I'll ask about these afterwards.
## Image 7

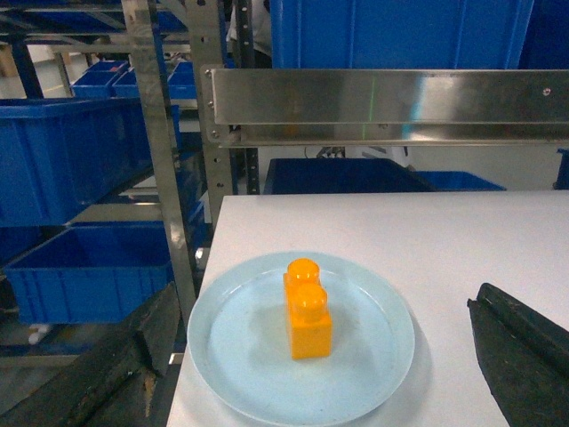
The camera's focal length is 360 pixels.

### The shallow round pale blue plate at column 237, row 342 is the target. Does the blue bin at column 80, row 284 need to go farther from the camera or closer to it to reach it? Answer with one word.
closer

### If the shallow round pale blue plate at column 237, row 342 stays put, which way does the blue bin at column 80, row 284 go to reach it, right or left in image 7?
right

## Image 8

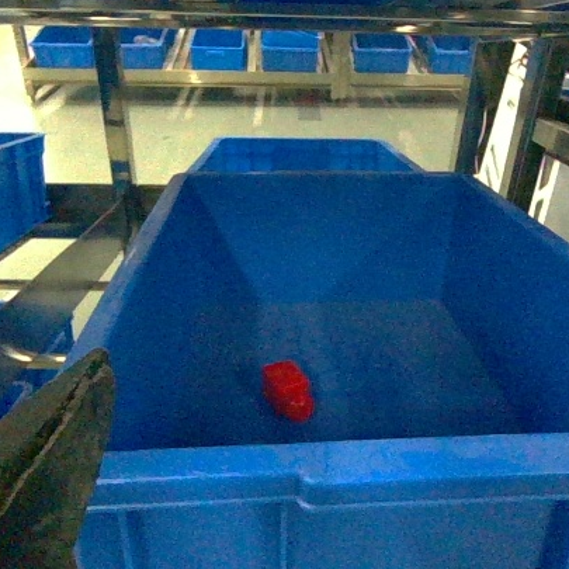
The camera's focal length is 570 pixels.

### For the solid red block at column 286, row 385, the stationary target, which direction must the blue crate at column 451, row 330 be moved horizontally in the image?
left

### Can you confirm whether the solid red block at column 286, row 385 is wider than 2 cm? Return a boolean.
true

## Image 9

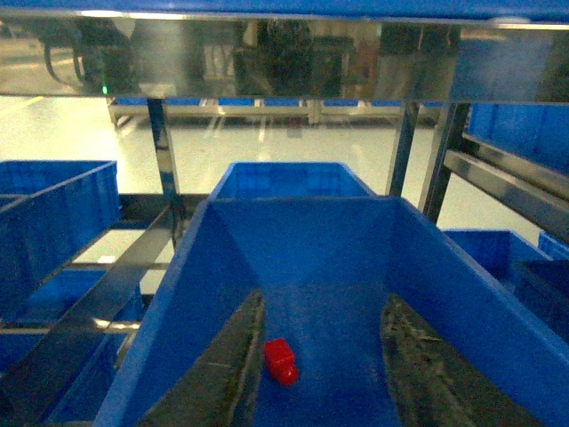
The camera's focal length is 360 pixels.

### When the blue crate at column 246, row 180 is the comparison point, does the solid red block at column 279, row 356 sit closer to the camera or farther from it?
closer

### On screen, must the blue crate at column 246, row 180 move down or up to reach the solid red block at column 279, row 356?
down

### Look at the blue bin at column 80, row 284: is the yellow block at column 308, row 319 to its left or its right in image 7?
right

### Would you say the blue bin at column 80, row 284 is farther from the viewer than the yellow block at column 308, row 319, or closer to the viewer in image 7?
farther

